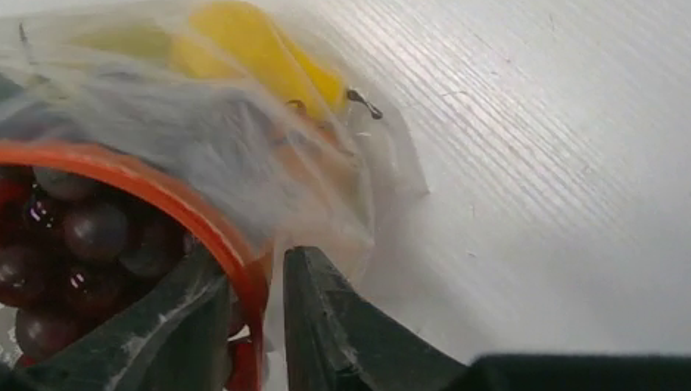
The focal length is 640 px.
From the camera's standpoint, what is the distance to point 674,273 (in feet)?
0.977

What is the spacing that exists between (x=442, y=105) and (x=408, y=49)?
35 millimetres

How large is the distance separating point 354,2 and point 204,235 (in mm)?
253

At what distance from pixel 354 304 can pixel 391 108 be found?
9.71 inches

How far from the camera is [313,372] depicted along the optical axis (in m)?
0.072

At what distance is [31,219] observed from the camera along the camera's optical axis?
0.177m

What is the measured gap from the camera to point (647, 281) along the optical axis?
30.1cm

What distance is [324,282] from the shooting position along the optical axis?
0.111m

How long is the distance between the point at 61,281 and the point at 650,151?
0.839 ft

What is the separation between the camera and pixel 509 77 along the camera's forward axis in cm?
32.2

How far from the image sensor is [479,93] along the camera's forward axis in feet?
1.067

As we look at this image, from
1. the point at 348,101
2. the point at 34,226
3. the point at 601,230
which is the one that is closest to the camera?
the point at 34,226

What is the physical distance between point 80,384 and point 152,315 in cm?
5.5

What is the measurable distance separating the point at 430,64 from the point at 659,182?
118 mm

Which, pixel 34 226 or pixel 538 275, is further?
pixel 538 275

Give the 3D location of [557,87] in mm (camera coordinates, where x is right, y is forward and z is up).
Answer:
(100, 315, 51)

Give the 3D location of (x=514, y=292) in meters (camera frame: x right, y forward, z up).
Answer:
(0.079, 0.316, -0.046)

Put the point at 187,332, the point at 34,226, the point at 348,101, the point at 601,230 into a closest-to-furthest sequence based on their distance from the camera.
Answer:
1. the point at 187,332
2. the point at 34,226
3. the point at 601,230
4. the point at 348,101

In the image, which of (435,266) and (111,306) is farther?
(435,266)

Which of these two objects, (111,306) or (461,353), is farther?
(461,353)

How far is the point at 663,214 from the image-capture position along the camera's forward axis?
0.985ft

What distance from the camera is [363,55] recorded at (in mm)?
344

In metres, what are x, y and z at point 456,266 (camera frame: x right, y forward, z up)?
(0.053, 0.325, -0.035)
